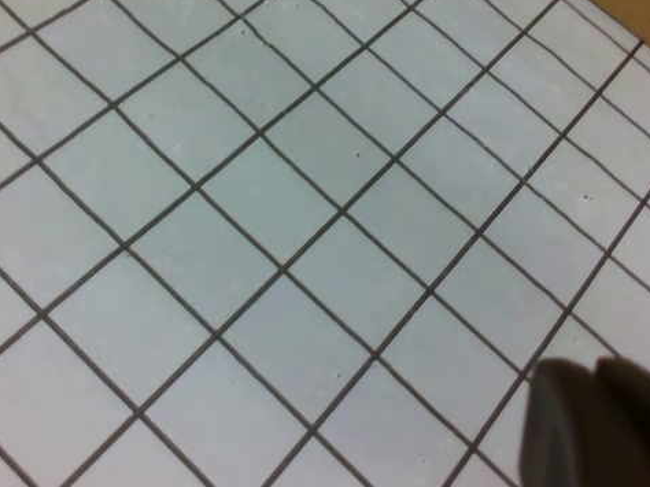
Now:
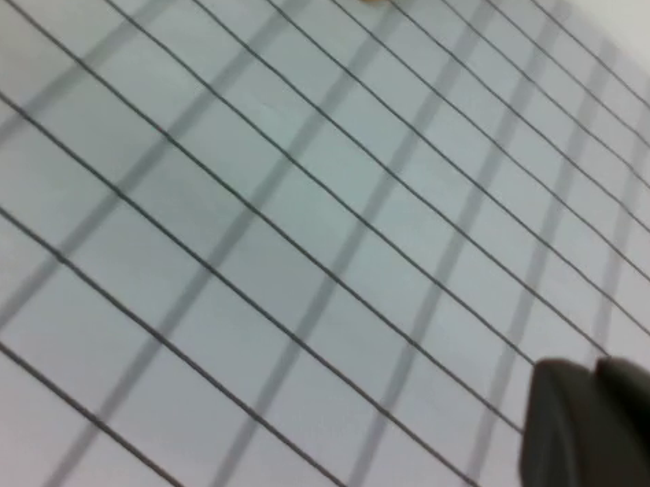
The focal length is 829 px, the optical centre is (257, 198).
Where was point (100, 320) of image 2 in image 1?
[413, 419]
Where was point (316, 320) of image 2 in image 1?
hidden
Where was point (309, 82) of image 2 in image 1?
[628, 169]
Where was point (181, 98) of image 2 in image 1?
[491, 189]
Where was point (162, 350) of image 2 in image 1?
[472, 455]
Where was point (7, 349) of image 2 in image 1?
[328, 442]
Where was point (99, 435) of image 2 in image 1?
out of view
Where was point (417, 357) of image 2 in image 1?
out of view
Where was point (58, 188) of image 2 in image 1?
[373, 284]
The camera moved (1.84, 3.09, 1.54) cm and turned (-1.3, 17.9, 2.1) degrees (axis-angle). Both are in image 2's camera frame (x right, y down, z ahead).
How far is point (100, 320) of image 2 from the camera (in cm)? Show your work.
Match in image 1: (413, 419)
Lens distortion: small
Without the rotation = (413, 419) rotated by (1.3, -17.9, -2.1) degrees = (159, 396)
Shift in y = 396 - 320 = 76 px
Pixels from centre = 396 - 198 = 198 px
Depth = (focal length · move down - pixels from centre · move ahead) / shift = (829 · 3.09 - 198 · 1.54) / 76 = (2561.61 - 304.92) / 76 = 2256.69 / 76 = 29.7 cm
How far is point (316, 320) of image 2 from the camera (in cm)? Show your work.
Match in image 1: hidden, so can't triangulate
Estimated depth ≈ 35.0 cm
